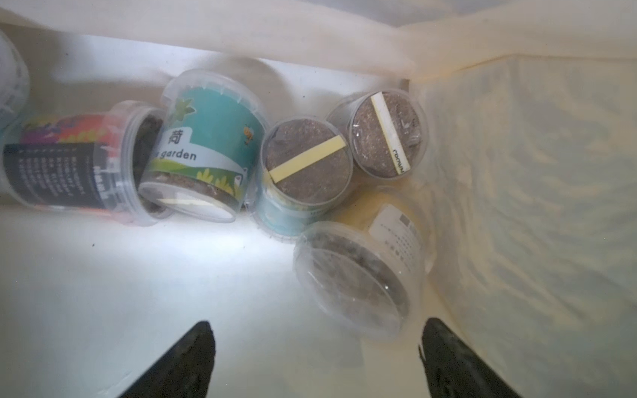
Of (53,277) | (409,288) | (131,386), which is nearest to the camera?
(131,386)

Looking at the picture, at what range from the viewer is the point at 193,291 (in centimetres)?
18.8

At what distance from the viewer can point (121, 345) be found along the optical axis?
0.577ft

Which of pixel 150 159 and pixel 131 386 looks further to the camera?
pixel 150 159

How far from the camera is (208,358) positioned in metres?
0.093

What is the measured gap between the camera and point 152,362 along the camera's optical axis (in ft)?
0.590

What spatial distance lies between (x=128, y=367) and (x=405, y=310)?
0.618 ft

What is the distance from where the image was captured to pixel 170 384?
7.1 cm

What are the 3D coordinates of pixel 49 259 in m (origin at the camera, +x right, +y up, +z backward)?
(-0.179, -0.037, -0.169)

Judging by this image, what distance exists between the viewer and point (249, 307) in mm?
197

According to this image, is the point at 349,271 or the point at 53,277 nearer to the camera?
the point at 349,271

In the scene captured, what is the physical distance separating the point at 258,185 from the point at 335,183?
0.047 metres

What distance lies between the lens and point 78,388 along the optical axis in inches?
6.66

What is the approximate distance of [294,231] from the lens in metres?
0.163

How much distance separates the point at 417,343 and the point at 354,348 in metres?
0.059

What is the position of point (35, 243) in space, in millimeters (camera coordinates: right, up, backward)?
(-188, -27, -168)

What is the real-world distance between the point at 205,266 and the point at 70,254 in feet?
0.285

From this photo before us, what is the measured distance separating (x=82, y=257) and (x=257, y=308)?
0.124 m

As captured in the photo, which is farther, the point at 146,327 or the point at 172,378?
the point at 146,327

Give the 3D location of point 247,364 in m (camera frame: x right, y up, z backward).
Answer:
(-0.053, -0.116, -0.195)

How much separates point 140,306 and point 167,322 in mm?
21

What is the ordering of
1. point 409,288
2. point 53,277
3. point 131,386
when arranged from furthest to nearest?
point 53,277, point 409,288, point 131,386

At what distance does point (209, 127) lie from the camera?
0.441 ft
